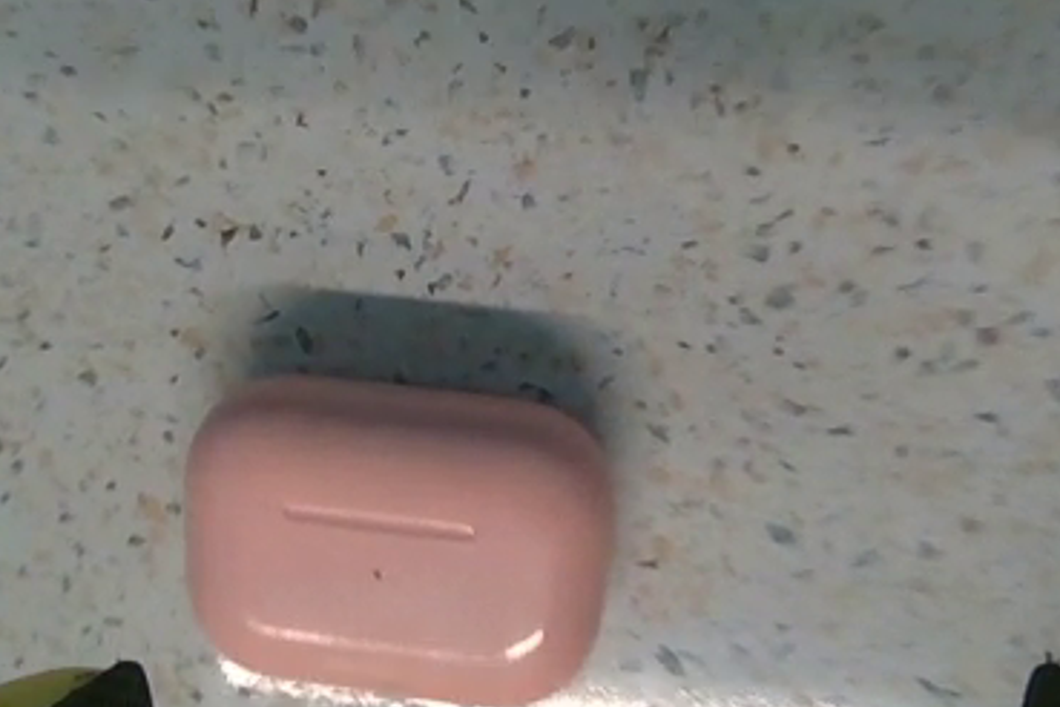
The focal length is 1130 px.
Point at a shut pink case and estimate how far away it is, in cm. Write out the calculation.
Position in the image: (397, 538)
Endpoints: (187, 516), (610, 565)
Apparent size = sqrt((610 - 187)**2 + (565 - 516)**2) = 426 px
Actual size ~ 5.8 cm
Depth = focal length * actual size / apparent size = 1130 * 5.8 / 426 = 15.4 cm
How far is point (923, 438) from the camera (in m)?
0.160
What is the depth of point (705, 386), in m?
0.162
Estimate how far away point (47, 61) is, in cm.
16.2
